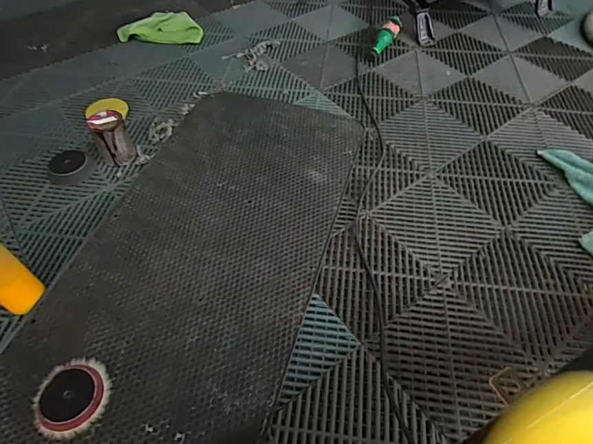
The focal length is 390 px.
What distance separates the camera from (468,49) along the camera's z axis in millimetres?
1209

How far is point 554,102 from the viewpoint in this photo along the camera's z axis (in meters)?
1.03

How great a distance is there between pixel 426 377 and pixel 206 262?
1.389ft

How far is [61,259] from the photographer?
768 mm

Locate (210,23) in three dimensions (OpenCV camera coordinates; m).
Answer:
(-0.287, -0.660, 1.314)

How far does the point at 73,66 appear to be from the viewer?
1166 mm

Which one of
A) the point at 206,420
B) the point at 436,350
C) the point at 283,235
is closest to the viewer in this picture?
the point at 206,420

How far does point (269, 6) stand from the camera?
1.38 metres

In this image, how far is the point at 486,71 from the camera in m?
1.13

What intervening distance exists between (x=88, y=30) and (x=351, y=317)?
1.25 m

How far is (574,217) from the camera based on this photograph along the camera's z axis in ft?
2.62

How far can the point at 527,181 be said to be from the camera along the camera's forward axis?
0.87m

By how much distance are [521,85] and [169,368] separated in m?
1.12

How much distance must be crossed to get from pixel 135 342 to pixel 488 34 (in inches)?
52.41

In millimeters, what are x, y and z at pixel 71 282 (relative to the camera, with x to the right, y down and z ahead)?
(-410, 110, 719)

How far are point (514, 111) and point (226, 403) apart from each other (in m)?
0.96

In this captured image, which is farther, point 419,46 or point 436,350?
point 419,46

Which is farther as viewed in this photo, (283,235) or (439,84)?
(439,84)

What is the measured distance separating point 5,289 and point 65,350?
138mm

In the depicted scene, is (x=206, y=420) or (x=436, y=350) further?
(x=436, y=350)

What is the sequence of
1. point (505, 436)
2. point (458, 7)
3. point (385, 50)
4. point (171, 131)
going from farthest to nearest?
point (458, 7), point (385, 50), point (171, 131), point (505, 436)

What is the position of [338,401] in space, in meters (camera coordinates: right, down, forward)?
(0.063, 0.270, 0.593)

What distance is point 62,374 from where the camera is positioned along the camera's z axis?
1.986 ft
